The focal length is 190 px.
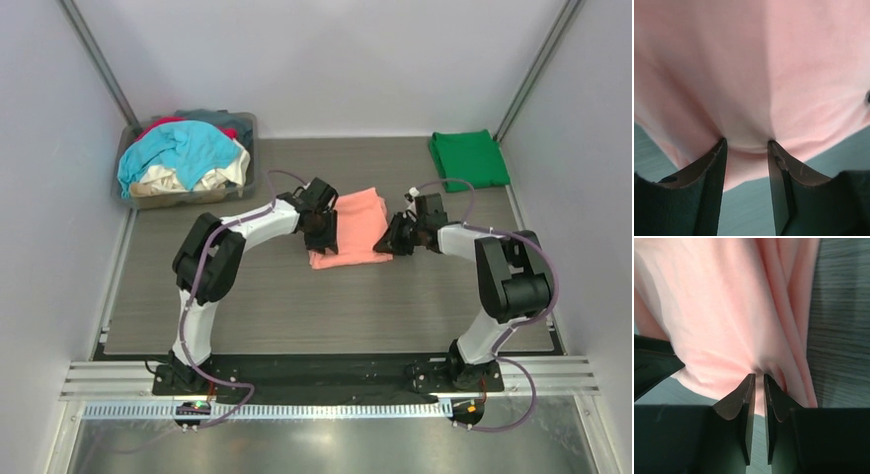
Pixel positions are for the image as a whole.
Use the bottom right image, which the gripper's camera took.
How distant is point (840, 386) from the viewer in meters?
0.12

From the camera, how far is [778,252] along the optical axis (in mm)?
112

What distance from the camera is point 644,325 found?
0.22m

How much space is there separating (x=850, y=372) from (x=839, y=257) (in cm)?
6.4

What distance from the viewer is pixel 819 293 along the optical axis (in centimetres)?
10.8

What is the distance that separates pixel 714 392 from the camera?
19.6cm

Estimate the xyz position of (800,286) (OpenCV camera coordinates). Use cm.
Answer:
(2.8, -4.1, 11.1)

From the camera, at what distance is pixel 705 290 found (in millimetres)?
155

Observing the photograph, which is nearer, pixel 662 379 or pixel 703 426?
pixel 703 426

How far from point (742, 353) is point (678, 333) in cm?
8.1

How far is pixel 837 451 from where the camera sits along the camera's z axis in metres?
0.03

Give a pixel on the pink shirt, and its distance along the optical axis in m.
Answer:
(727, 321), 0.152 m

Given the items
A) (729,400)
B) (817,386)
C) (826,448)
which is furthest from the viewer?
(817,386)

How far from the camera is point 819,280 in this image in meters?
0.10

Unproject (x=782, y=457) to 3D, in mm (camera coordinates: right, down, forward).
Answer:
(10, 32, 60)

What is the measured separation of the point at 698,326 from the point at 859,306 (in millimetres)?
130

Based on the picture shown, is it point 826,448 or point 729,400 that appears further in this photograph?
point 729,400

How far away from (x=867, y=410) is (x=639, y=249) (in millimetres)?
223
